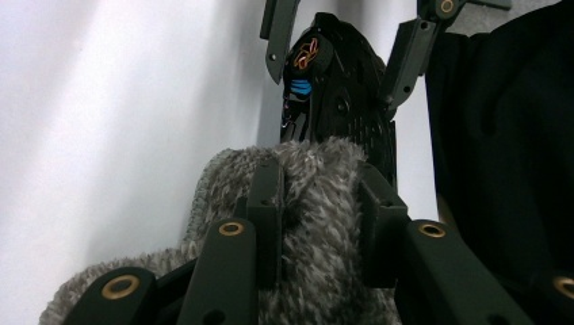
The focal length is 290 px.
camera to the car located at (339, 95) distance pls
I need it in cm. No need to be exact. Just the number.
13
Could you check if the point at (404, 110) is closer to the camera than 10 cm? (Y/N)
N
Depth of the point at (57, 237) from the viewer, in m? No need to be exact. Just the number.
0.15
